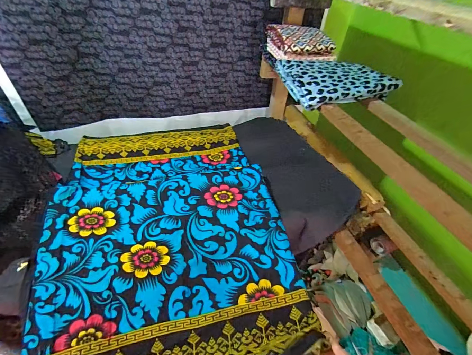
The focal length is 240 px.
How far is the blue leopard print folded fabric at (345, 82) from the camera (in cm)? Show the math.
Edges: (284, 85), (402, 85)
Real size ≈ 33.1 cm
Apparent size = 402 − 284 = 118 px
Depth = focal length × real size ÷ apparent size = 240 × 33.1 ÷ 118 = 67.3 cm
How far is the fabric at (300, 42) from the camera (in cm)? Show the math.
Edges: (265, 44), (336, 46)
Real size ≈ 22.1 cm
Apparent size = √((336 − 265)² + (46 − 44)²) = 71 px
Depth = focal length × real size ÷ apparent size = 240 × 22.1 ÷ 71 = 74.7 cm
